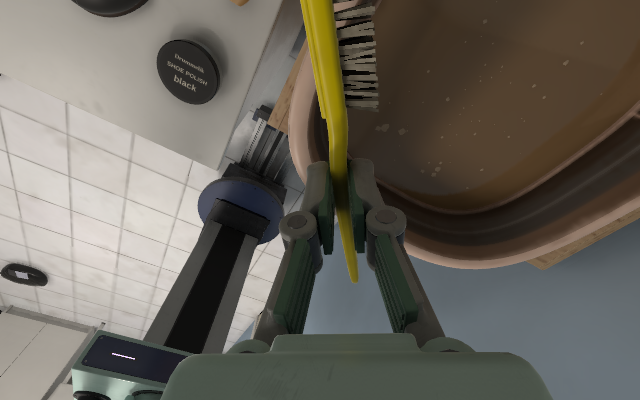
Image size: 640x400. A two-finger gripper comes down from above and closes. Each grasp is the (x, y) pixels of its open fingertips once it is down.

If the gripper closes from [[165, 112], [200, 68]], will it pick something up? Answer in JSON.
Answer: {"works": false, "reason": "finger_hits_object"}

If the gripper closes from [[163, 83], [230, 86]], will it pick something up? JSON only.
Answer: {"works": true}

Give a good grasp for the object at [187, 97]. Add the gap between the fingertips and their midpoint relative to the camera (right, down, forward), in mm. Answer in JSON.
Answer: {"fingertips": [[168, 33], [215, 103]], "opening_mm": 90, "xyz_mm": [-163, -166, 344]}

